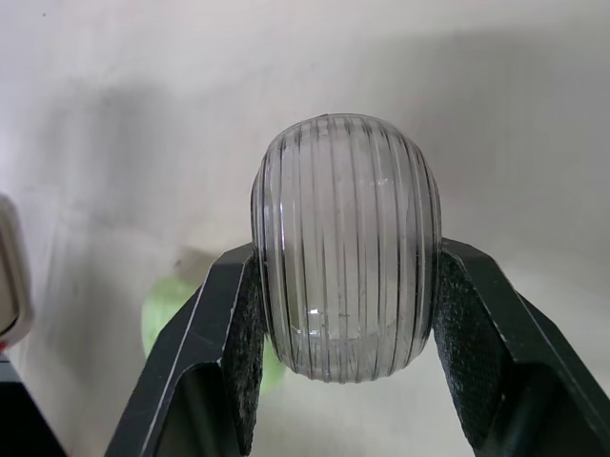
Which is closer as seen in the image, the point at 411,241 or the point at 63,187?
the point at 411,241

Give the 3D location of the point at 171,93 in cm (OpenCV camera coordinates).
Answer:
(-9.0, -9.0, 24.6)

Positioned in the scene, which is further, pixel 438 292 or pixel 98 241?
pixel 98 241

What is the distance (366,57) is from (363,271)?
0.11 meters

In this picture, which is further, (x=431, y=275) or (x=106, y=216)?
(x=106, y=216)

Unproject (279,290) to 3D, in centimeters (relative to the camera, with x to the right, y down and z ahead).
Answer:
(-0.6, 1.4, 8.3)

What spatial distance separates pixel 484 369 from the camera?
6.5cm

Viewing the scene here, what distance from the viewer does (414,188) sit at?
0.08m

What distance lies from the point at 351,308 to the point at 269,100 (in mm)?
140

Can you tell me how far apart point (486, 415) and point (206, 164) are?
189 mm

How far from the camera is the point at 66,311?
1.046 feet

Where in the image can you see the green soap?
[163, 315]

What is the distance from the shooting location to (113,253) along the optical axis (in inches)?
10.73

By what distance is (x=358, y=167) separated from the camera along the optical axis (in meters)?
0.08

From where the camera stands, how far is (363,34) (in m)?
0.16

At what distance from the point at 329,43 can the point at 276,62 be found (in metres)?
0.03

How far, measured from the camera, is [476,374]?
0.07 meters

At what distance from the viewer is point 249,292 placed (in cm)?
8.1
